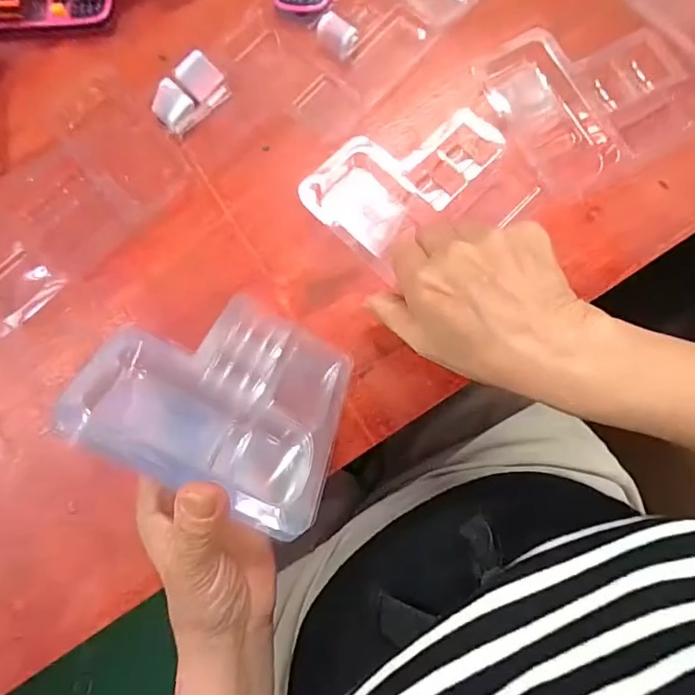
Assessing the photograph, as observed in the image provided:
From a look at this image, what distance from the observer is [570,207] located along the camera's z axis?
1.094 feet

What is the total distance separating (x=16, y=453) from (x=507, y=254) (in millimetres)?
334

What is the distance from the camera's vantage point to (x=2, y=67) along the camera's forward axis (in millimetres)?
355

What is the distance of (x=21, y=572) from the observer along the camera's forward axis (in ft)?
1.010

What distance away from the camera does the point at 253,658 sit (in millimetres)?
259

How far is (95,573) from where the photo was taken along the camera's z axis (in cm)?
31.3

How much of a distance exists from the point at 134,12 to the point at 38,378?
0.289 m

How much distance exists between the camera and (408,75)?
35.3 cm

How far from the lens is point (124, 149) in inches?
13.73

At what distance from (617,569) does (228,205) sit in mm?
314

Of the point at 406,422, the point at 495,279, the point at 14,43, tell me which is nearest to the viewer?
the point at 495,279

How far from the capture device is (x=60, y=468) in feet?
1.049

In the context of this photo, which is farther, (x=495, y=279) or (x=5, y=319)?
(x=5, y=319)

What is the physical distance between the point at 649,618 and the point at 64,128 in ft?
1.496

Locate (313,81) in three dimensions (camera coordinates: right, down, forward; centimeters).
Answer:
(-2.5, -19.8, 34.9)

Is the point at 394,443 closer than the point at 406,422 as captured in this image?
No

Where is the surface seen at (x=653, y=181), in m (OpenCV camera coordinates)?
(0.218, -0.119, 0.335)

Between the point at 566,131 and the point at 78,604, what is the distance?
0.457 meters

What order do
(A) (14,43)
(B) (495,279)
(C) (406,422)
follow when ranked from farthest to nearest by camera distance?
(A) (14,43) > (C) (406,422) > (B) (495,279)

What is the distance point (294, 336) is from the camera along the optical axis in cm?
31.8

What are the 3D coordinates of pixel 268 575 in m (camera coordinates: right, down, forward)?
(-0.045, 0.129, 0.272)

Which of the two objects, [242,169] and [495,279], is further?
[242,169]

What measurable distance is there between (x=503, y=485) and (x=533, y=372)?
163mm
